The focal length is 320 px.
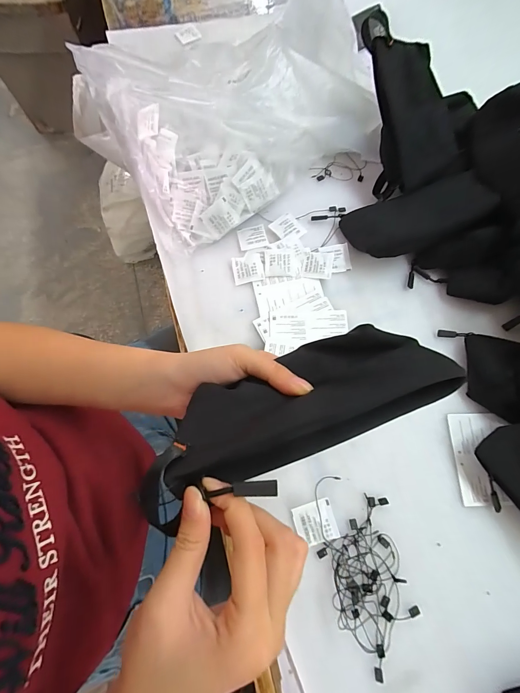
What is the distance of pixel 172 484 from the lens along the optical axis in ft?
0.61

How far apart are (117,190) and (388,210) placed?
41.55 inches

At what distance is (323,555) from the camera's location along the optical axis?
0.34 metres

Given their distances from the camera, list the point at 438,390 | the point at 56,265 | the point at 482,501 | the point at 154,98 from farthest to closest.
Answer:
the point at 56,265 > the point at 154,98 > the point at 482,501 > the point at 438,390

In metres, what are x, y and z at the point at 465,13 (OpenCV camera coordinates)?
(0.500, -0.810, 0.782)

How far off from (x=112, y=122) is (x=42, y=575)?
574 millimetres

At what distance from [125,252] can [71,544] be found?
4.092ft

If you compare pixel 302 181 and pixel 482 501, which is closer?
pixel 482 501

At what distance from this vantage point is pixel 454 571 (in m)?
0.34

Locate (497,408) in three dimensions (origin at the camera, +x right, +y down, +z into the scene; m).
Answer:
(0.281, 0.073, 0.381)

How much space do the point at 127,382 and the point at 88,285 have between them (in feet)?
3.95

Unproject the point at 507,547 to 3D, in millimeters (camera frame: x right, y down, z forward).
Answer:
(265, 215, 344)

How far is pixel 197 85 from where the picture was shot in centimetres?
40.7

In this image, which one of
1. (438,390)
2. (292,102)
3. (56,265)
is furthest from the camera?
(56,265)

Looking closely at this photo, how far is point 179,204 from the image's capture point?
444 millimetres

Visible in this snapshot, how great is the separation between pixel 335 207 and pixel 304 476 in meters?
0.38

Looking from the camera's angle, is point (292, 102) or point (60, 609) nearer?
point (60, 609)

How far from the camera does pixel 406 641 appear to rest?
315mm

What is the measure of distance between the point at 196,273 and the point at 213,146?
0.17 meters

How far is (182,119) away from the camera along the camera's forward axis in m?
0.43

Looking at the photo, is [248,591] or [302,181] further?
[302,181]

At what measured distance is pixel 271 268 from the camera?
0.44 meters

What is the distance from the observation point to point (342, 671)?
1.018 ft
